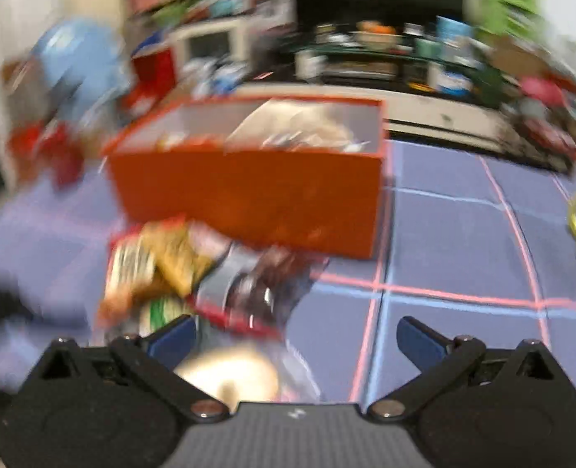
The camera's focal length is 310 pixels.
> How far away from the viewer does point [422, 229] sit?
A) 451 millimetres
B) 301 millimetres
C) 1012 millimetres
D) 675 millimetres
B
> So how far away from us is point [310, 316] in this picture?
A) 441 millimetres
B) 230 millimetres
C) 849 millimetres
B
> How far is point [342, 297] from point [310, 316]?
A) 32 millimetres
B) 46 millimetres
A
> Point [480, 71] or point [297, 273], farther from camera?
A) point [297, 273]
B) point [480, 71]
B
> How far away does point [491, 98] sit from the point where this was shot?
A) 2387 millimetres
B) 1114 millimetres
B
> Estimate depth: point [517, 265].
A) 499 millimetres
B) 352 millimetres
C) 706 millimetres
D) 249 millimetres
D
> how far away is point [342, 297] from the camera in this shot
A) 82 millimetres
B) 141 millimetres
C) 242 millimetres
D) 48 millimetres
C
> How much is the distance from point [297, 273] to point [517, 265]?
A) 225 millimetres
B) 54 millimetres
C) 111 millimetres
A
